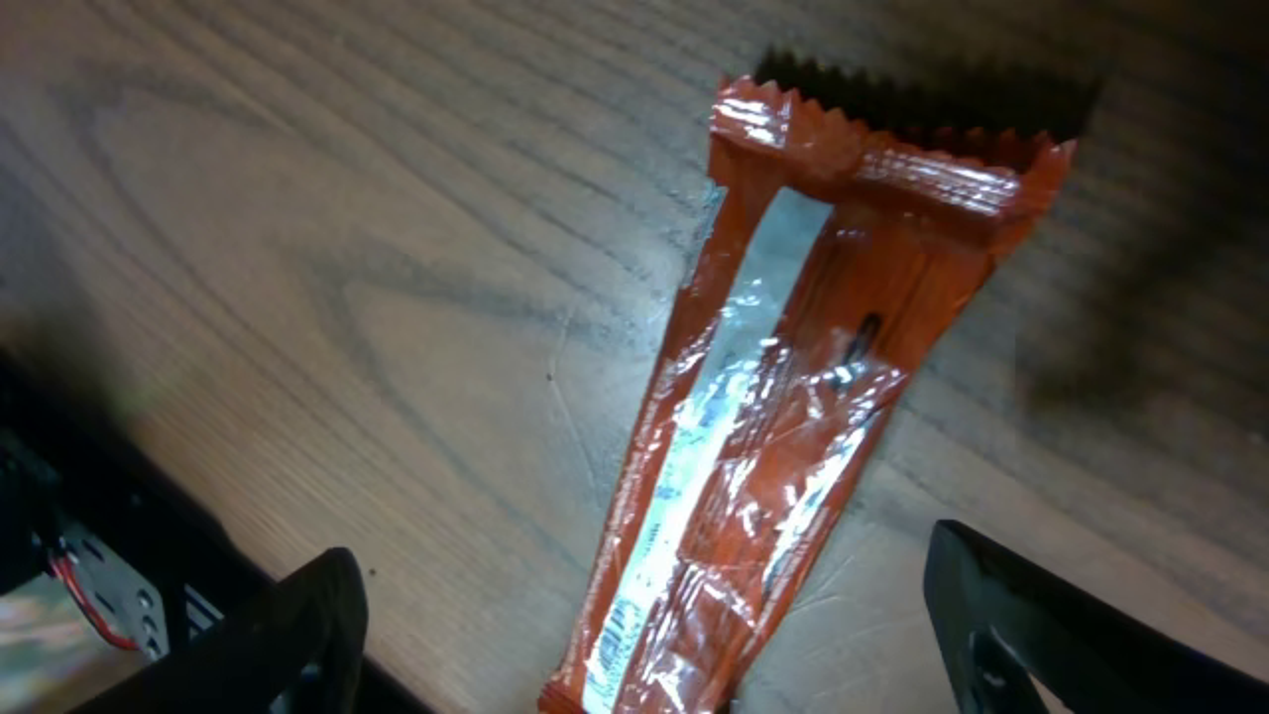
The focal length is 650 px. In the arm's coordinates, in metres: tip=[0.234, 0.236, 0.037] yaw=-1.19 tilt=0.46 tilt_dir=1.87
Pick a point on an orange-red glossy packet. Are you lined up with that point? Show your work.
Orange-red glossy packet: at (869, 225)
Going straight down, the gripper lands at: (705, 480)
Gap right in the picture ≈ 0.023 m
Gap up in the picture ≈ 0.050 m
Picture right, in the arm's axes = (cos(yaw), sin(yaw)) = (cos(-1.19), sin(-1.19)) = (0.372, -0.928)
Picture up, in the arm's axes = (-sin(yaw), cos(yaw)) = (0.928, 0.372)
Move = gap right × picture right + gap up × picture up = 0.023 × (0.372, -0.928) + 0.050 × (0.928, 0.372) = (0.055, -0.003) m
Target = tip + move = (0.234, 0.236) + (0.055, -0.003) = (0.289, 0.233) m
Distance to move = √(0.055² + (-0.003)²) = 0.055 m
Lined up (within 0.02 m)? 0.055 ≥ 0.02, so no
